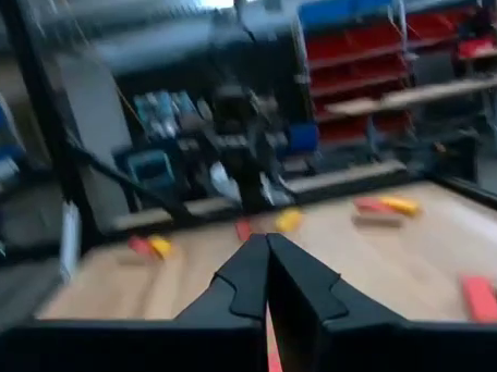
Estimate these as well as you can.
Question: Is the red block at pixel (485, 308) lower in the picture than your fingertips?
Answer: Yes.

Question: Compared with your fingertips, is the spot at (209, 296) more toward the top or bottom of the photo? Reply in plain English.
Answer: The spot at (209, 296) is closer to the bottom edge than the fingertips.

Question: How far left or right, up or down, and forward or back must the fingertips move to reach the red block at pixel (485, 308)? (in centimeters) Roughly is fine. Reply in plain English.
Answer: 22 cm to the right, 17 cm down and 17 cm forward, gripper frame.

